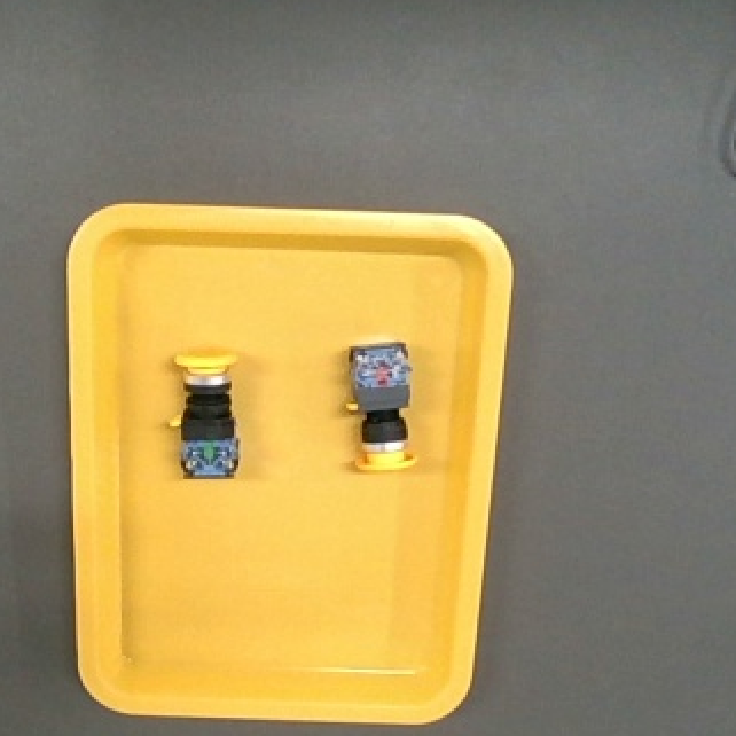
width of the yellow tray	263 mm
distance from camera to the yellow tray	609 mm
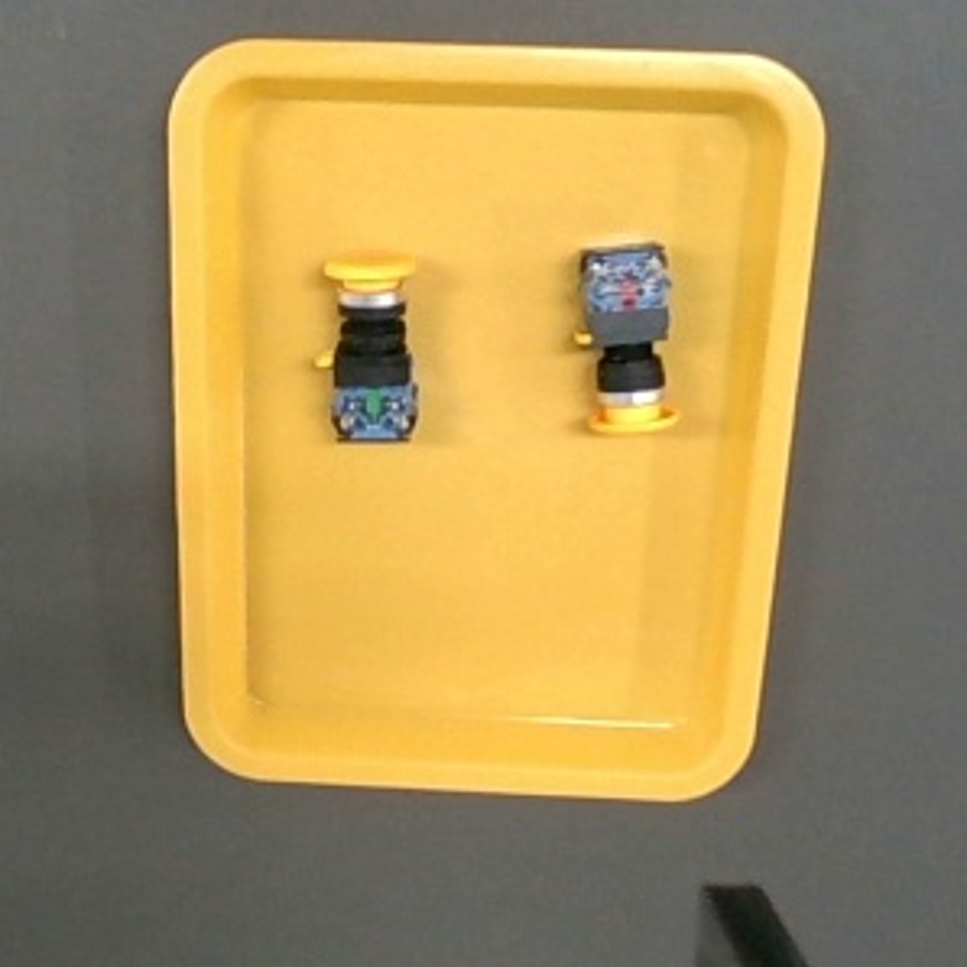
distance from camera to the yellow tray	593 mm
